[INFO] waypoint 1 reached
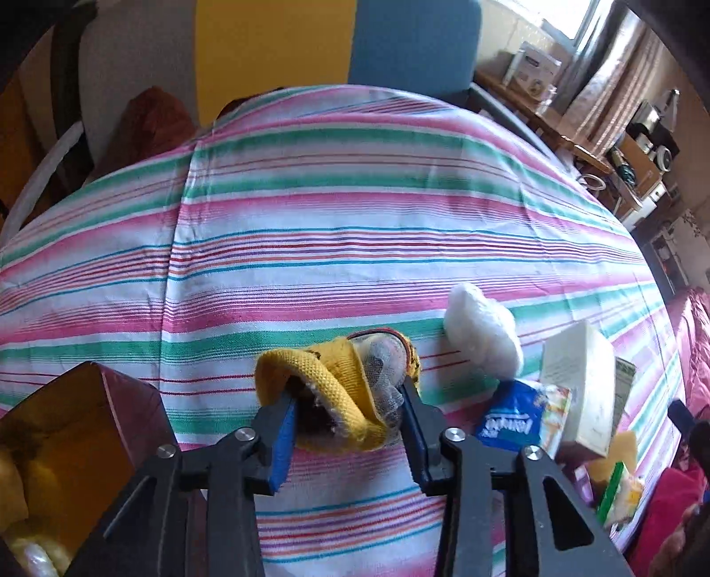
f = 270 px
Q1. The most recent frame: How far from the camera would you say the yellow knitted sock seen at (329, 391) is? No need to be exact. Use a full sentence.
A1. The depth at the yellow knitted sock seen at (329, 391) is 96 mm.

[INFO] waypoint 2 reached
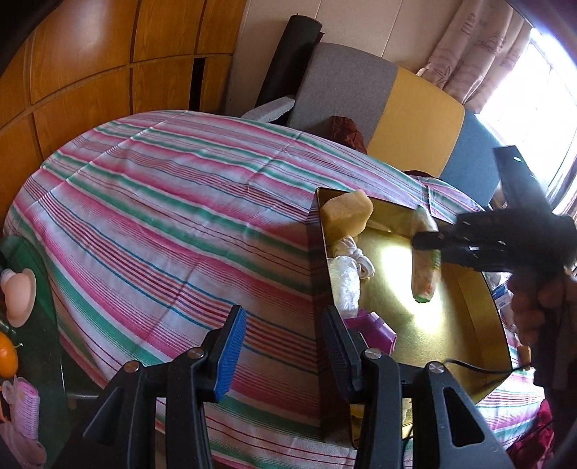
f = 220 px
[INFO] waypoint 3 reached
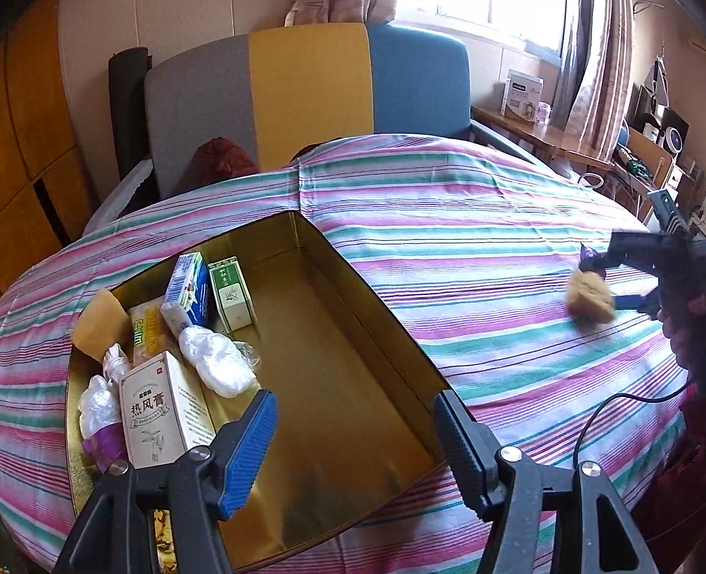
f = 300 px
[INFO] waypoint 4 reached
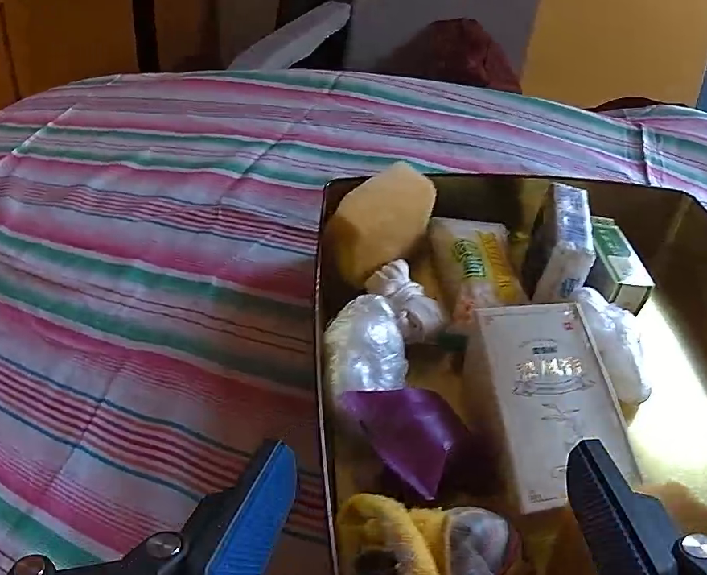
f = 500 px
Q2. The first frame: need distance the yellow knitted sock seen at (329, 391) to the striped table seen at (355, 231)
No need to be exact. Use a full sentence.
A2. The direct distance between the yellow knitted sock seen at (329, 391) and the striped table seen at (355, 231) works out to 135 mm.

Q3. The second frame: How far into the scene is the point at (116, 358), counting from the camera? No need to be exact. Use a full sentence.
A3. The distance between the camera and the point at (116, 358) comes out to 134 mm.

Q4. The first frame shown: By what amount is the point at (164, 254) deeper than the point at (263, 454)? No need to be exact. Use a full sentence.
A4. The point at (164, 254) is farther from the camera than the point at (263, 454) by 97 mm.

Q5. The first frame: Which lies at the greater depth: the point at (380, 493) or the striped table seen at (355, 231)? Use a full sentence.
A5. In terms of distance to the camera, between the point at (380, 493) and the striped table seen at (355, 231) the larger belongs to the striped table seen at (355, 231).

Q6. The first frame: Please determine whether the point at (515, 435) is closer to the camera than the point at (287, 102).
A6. yes

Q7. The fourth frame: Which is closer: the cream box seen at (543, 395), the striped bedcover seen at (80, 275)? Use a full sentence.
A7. For the cream box seen at (543, 395) versus the striped bedcover seen at (80, 275), closer to the camera is the cream box.

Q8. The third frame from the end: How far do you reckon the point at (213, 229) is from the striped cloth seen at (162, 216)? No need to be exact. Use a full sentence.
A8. The real-world distance between the point at (213, 229) and the striped cloth seen at (162, 216) is approximately 71 mm.

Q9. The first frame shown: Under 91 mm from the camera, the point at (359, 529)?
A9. no

